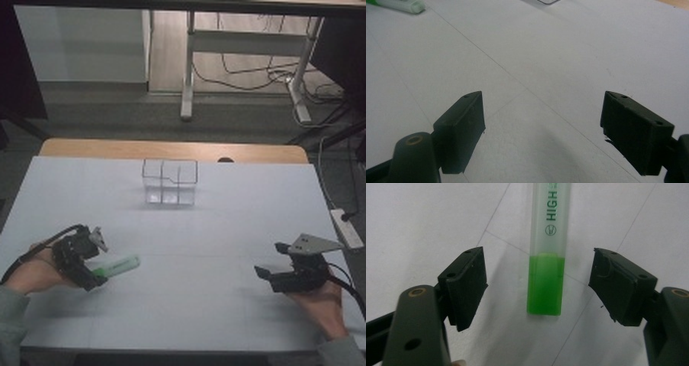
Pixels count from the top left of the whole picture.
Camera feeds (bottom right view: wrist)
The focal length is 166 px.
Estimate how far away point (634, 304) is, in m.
0.076
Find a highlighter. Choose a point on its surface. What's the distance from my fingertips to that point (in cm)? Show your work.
Where the fingertips would meet: pixel (535, 267), depth: about 10.8 cm
Highlighter: pixel (545, 254), depth: about 10.8 cm
Forward = object depth - fingertip depth = 10.8 - 10.8 = 0.0 cm
Right of the fingertips: about 0.7 cm
Down from the fingertips: about -0.8 cm
Straight-line distance = sqrt(forward^2 + right^2 + down^2) = sqrt(0.0^2 + 0.7^2 + (-0.8)^2) = 1.1 cm
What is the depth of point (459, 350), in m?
0.126
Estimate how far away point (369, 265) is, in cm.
12.8
